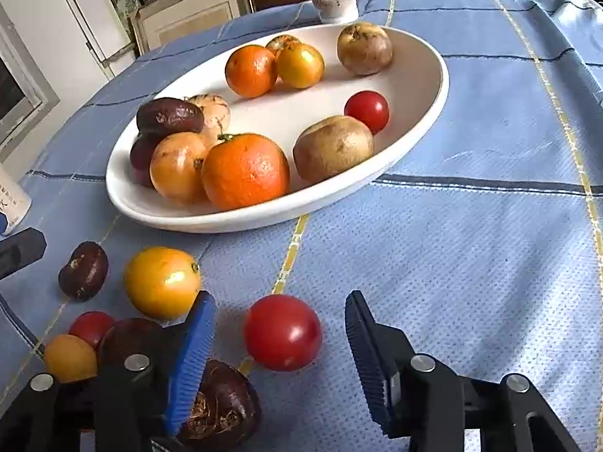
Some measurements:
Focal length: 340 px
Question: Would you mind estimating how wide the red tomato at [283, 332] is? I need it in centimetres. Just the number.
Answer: 3.0

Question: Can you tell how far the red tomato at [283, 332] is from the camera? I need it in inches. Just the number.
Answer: 4.5

